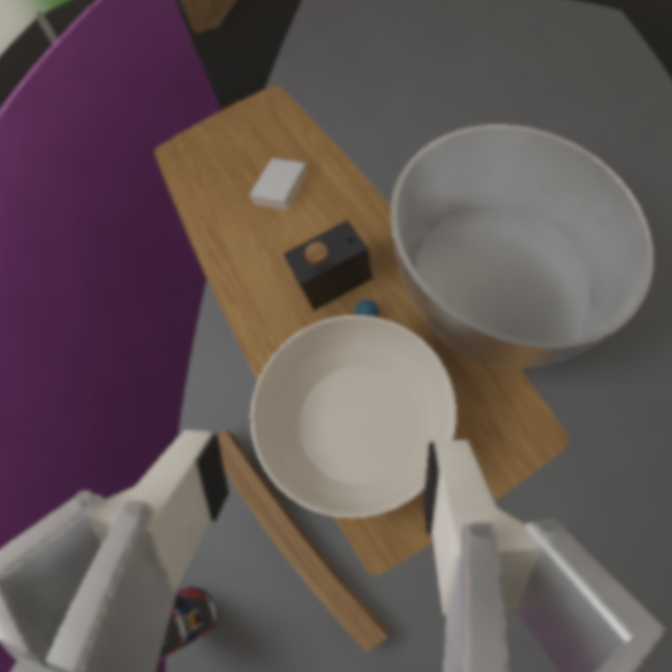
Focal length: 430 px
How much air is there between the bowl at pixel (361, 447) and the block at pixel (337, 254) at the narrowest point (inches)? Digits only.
1.9
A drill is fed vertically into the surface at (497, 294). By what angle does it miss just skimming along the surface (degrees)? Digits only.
90
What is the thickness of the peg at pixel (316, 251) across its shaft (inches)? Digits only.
0.8
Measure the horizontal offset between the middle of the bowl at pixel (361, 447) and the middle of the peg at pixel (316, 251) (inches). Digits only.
6.3
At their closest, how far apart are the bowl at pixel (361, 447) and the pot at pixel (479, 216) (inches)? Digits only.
0.7
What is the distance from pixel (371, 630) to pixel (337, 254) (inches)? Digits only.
14.1
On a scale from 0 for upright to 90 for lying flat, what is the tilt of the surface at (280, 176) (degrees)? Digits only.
90
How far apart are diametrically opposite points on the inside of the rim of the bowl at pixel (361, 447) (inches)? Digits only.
6.7
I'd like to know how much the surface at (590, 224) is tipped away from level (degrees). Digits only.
78
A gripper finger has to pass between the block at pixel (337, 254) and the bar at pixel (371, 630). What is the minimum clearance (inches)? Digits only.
6.1
